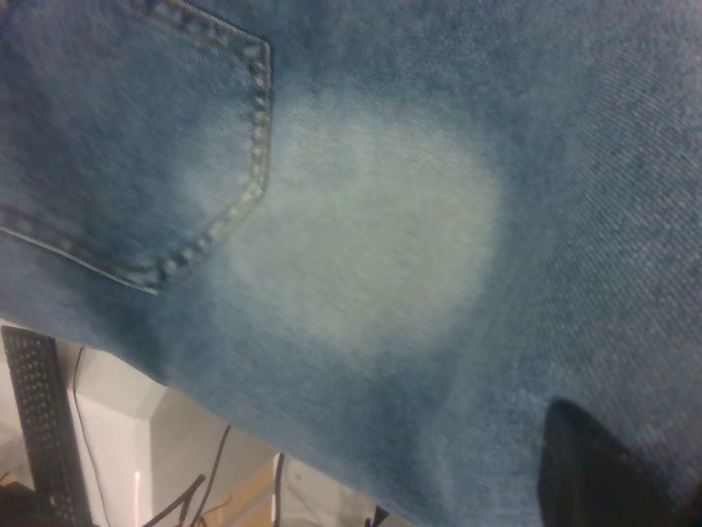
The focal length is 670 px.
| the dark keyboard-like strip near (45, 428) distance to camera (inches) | 46.9 |
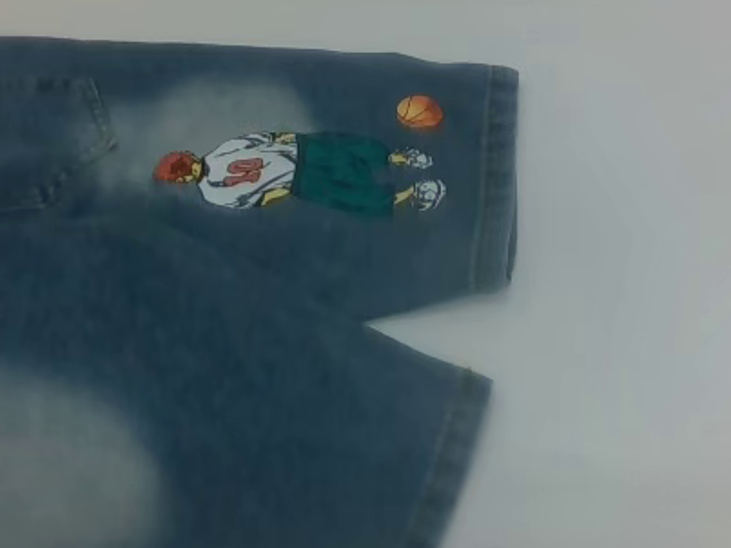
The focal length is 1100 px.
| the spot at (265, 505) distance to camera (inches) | 18.8 |
